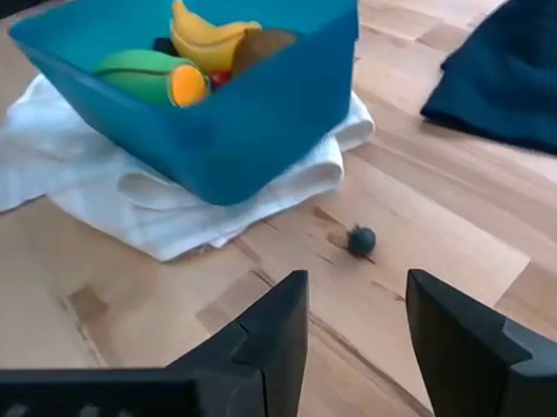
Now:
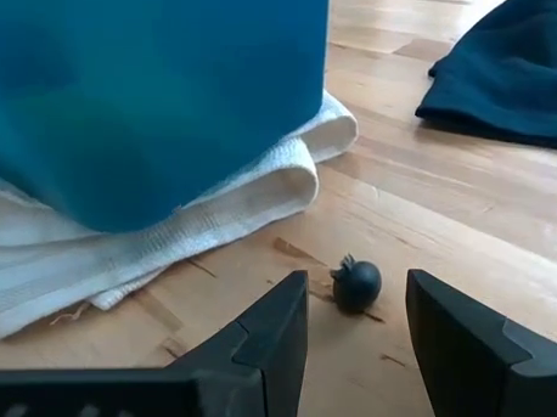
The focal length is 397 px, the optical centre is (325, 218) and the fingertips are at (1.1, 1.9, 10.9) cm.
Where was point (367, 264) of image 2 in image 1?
[368, 231]
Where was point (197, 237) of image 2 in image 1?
[267, 205]
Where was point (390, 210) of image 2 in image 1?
[391, 190]
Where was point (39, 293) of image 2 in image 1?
[182, 237]
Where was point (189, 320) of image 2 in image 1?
[264, 256]
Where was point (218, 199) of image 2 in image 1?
[280, 182]
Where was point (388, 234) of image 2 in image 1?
[387, 207]
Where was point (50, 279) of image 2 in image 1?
[186, 229]
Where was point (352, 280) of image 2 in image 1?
[358, 239]
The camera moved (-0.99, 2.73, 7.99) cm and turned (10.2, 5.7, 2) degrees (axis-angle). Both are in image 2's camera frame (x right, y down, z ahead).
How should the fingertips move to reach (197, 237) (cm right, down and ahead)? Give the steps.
Match in image 1: (267, 205)
Lens distortion: small
Without the rotation = (267, 205) rotated by (-10.2, -5.7, -2) degrees = (226, 279)
Shift in y = 279 - 237 = 42 px
Pixels from centre = 279 - 218 = 61 px
Depth = (focal length * move down - pixels from centre * move ahead) / shift = (397 * 2.73 - 61 * 7.99) / 42 = (1083.81 - 487.39) / 42 = 596.42 / 42 = 14.2 cm
Right of the camera = (x - centre x) * depth / focal length = (197 - 325) * 14.2 / 397 = -4.6 cm
Down from the camera = (y - centre y) * depth / focal length = (237 - 218) * 14.2 / 397 = 0.7 cm
From the fingertips = (right, down, depth) - fingertips = (-4.6, 0.7, 14.2) - (1.1, 1.9, 10.9) = (-5.7, -1.2, 3.3) cm
Would the fingertips close on that exact spot? no
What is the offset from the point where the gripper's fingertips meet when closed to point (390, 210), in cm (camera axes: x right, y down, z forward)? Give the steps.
Match in image 1: (391, 190)
Lens distortion: small
Without the rotation = (391, 190) rotated by (-10.2, -5.7, -2) degrees = (351, 259)
Shift in y = 259 - 210 = 49 px
Pixels from centre = 259 - 218 = 41 px
Depth = (focal length * move down - pixels from centre * move ahead) / shift = (397 * 2.73 - 41 * 7.99) / 49 = (1083.81 - 327.59) / 49 = 756.22 / 49 = 15.4 cm
Right of the camera = (x - centre x) * depth / focal length = (390 - 325) * 15.4 / 397 = 2.5 cm
Down from the camera = (y - centre y) * depth / focal length = (210 - 218) * 15.4 / 397 = -0.3 cm
From the fingertips = (right, down, depth) - fingertips = (2.5, -0.3, 15.4) - (1.1, 1.9, 10.9) = (1.4, -2.2, 4.5) cm
Would the fingertips close on that exact spot? no
